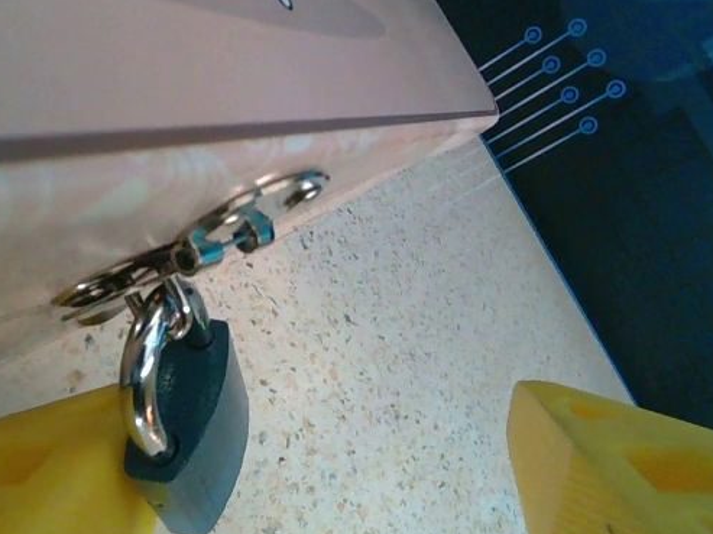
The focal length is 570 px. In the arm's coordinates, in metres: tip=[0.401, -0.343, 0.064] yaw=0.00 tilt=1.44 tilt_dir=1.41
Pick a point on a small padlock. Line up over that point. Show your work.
Small padlock: pixel (182, 390)
Spot straight below the gripper: (147, 494)
Error right in the image ≈ -0.027 m (measured parallel to the ground, though from here the point appears right of the landing spot)
Error up in the image ≈ -0.009 m (measured parallel to the ground, though from here the point appears above the landing spot)
Image right, in the arm's axes = (cos(yaw), sin(yaw)) = (cos(0.00), sin(0.00)) = (1.000, 0.000)
Image up, in the arm's axes = (-sin(yaw), cos(yaw)) = (0.000, 1.000)
Move = error right × image right + error up × image up = -0.027 × (1.000, 0.000) + (-0.009) × (0.000, 1.000) = (-0.027, -0.009) m
New position = tip + move = (0.401, -0.343) + (-0.027, -0.009) = (0.374, -0.352) m
Length of the move = √((-0.027)² + (-0.009)²) = 0.028 m
Lined up before moving (within 0.02 m)? 0.028 ≥ 0.02, so no
